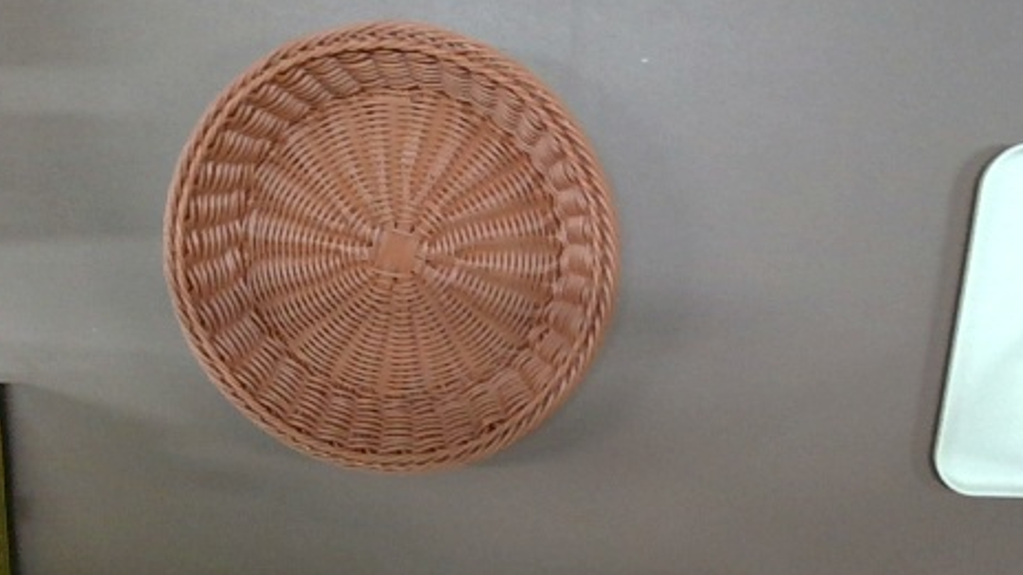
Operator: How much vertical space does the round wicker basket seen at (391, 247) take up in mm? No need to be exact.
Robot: It's 57 mm tall.
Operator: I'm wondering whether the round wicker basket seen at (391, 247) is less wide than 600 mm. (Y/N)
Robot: Y
